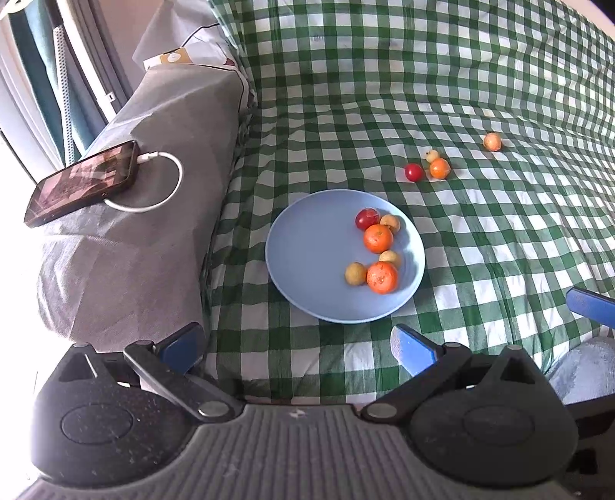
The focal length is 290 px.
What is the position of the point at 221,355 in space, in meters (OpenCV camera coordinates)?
(-0.083, 0.106, 0.283)

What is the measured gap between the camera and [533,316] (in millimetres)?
276

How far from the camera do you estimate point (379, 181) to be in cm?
42.6

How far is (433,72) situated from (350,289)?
1.828ft

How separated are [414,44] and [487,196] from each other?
0.383m

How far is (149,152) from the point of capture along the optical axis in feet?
0.880

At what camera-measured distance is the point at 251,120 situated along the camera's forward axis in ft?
1.752

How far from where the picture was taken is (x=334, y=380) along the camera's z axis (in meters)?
0.274

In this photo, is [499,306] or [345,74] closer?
[499,306]

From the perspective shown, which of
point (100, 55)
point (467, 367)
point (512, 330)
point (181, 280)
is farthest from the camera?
point (100, 55)

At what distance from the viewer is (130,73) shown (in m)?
0.680

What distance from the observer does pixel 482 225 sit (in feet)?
1.205

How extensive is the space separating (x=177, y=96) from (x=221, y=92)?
0.081 m

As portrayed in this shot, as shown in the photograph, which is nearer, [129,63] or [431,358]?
[431,358]

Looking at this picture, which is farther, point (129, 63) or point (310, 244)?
point (129, 63)

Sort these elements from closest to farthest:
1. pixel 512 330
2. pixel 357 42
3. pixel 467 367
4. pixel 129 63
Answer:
1. pixel 467 367
2. pixel 512 330
3. pixel 357 42
4. pixel 129 63

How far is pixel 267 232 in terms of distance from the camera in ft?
1.224

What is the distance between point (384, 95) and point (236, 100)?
1.091 feet

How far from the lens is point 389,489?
0.036m

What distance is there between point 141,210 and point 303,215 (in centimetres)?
20.7

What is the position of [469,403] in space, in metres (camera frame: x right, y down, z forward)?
(0.042, 0.037, 0.055)

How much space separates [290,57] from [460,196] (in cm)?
44.5

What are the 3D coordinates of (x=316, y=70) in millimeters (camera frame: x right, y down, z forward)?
(37, -403, 528)
